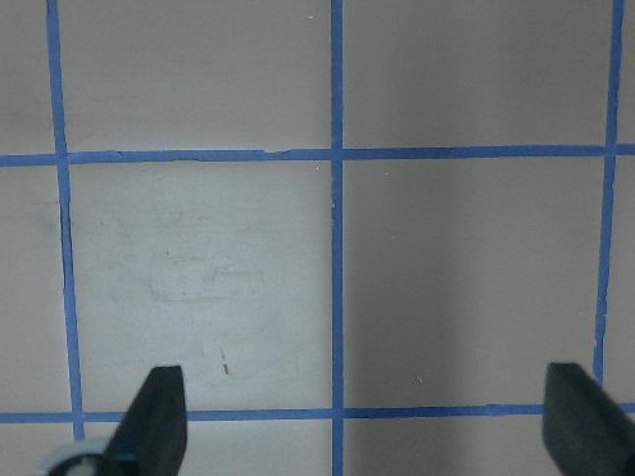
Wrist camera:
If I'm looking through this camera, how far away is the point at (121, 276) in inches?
Estimated at 20.6 inches.

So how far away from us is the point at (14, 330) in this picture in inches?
Depth: 20.7 inches.

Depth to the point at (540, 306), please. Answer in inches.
Looks like 21.0 inches.

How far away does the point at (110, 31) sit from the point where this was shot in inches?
The point at (110, 31) sits about 19.9 inches away.

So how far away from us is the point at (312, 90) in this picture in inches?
20.2 inches.

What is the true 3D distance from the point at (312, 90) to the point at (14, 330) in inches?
It's about 13.3 inches.

